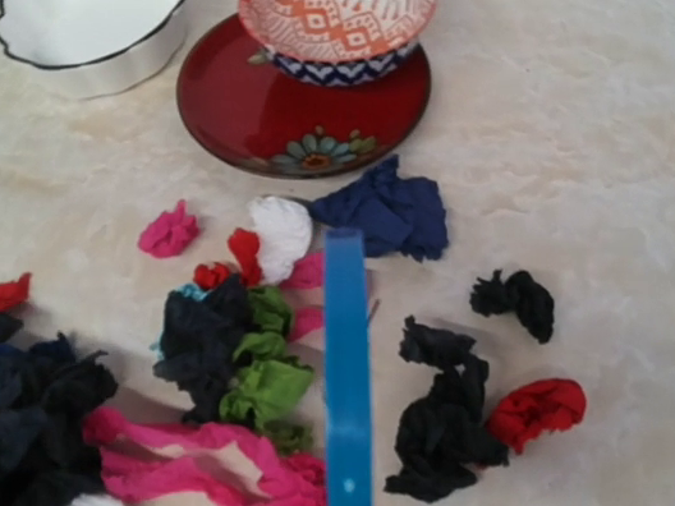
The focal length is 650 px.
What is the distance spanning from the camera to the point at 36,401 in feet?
0.923

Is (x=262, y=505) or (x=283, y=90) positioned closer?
(x=262, y=505)

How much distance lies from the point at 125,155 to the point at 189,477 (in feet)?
0.683

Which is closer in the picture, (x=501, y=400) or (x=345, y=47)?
(x=501, y=400)

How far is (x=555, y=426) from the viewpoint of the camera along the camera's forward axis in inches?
11.34

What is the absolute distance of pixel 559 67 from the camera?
42.8 centimetres

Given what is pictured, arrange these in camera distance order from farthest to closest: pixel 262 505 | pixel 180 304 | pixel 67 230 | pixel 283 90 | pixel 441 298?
pixel 283 90
pixel 67 230
pixel 441 298
pixel 180 304
pixel 262 505

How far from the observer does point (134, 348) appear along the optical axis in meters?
0.332

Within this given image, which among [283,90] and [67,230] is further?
[283,90]

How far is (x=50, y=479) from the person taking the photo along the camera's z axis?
0.839 feet

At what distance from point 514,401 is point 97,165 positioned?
0.926 ft

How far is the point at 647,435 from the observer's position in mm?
301

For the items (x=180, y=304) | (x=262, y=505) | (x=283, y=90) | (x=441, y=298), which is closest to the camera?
(x=262, y=505)

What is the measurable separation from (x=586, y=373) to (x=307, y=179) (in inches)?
7.26

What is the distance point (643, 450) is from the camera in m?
0.297

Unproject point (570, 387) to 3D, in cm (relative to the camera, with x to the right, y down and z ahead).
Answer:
(11.0, 6.3, 29.4)

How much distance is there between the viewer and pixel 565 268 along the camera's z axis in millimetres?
349

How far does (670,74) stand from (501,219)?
0.189 m

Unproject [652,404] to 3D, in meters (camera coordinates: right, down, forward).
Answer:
(0.161, 0.077, 0.309)

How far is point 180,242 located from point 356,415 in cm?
26.0

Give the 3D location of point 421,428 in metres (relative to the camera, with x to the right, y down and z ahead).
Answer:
(0.037, 0.078, 0.283)

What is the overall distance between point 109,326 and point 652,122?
36.1 cm

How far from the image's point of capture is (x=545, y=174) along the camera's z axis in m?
0.382
